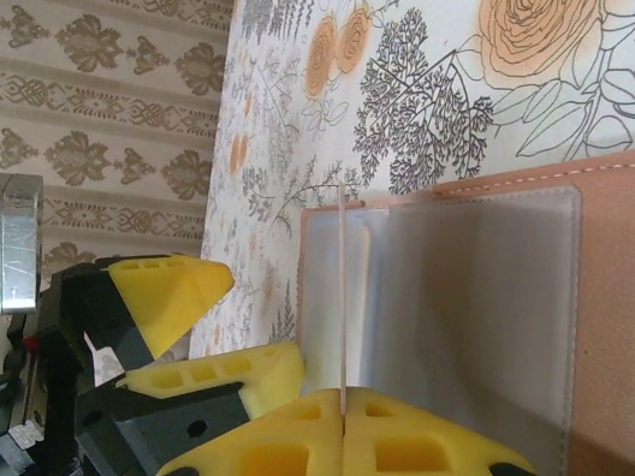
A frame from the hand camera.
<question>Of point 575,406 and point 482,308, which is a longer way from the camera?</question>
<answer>Probably point 482,308.</answer>
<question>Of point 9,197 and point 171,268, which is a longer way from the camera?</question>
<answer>Probably point 171,268.</answer>
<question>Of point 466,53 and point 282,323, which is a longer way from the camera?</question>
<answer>Probably point 282,323.</answer>
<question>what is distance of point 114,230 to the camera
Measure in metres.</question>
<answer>0.624 metres, roughly.</answer>
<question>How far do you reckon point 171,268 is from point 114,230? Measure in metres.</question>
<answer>I get 0.417 metres.</answer>
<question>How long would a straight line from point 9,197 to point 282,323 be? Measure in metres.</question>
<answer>It's about 0.139 metres.</answer>
